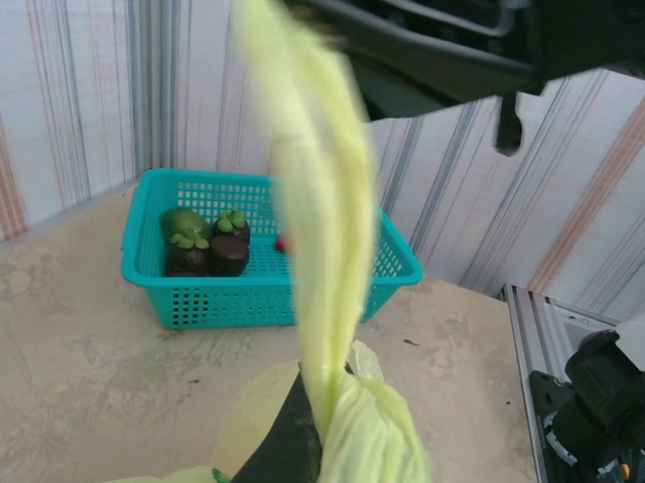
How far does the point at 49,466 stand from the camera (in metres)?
0.33

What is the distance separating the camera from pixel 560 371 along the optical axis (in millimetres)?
550

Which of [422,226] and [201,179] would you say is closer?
[201,179]

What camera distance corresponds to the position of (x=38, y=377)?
0.39 m

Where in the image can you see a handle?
(313, 231)

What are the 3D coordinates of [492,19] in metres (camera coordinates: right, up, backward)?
(0.044, 0.056, -0.099)

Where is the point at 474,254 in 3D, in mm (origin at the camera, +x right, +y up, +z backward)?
(283, -27, -711)

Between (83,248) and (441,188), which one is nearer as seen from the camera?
(83,248)

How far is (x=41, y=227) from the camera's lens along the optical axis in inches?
23.72

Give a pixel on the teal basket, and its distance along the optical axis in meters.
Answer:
[253, 296], 0.441 meters

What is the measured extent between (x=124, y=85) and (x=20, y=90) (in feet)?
0.62

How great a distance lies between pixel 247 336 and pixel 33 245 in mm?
333

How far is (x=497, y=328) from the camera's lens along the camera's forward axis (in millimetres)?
604

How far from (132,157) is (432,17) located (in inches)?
31.15

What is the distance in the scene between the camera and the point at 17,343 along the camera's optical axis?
0.41 meters

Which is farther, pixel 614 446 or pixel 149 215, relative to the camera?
pixel 149 215

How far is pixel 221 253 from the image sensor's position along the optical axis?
0.53 meters

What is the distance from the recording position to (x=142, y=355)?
1.424 ft

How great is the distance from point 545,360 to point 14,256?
0.75 meters
